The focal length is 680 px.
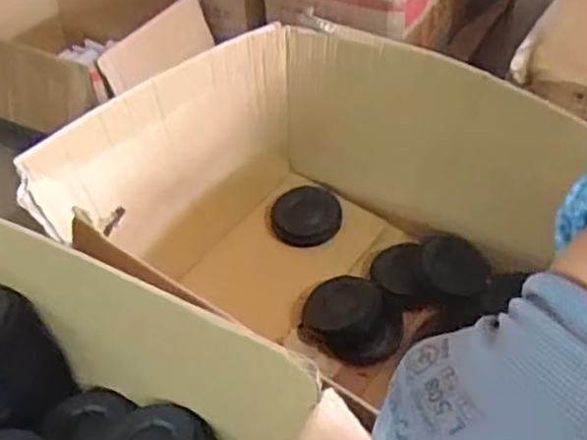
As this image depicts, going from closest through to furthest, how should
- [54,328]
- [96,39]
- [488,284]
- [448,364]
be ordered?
[448,364] → [54,328] → [488,284] → [96,39]

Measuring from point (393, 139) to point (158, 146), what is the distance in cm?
40.8

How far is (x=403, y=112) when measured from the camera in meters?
1.141

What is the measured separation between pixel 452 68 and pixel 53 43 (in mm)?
1557

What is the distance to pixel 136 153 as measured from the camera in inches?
40.88

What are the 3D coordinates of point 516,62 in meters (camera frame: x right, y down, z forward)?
(0.505, -0.356, 1.539)

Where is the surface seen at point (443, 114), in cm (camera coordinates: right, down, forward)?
(25.5, -17.8, 115.3)

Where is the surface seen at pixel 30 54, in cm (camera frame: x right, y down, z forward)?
(-64.1, -40.4, 168.5)

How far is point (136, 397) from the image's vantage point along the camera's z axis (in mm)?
898

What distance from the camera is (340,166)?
1.255 m

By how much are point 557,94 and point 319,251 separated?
2.052 ft

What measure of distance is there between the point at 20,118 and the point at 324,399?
1567 mm

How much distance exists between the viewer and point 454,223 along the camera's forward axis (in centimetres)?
140.2

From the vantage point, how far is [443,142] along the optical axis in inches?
47.93

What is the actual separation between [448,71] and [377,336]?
42.1 cm

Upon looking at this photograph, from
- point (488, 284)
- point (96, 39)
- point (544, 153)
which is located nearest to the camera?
point (488, 284)

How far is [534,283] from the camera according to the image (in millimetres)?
275

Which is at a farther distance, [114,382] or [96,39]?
[96,39]

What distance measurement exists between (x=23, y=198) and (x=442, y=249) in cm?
65.2

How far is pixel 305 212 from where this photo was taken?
3.949 feet

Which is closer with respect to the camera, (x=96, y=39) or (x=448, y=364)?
(x=448, y=364)

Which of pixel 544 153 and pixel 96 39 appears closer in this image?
pixel 544 153

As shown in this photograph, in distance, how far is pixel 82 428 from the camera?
898 mm
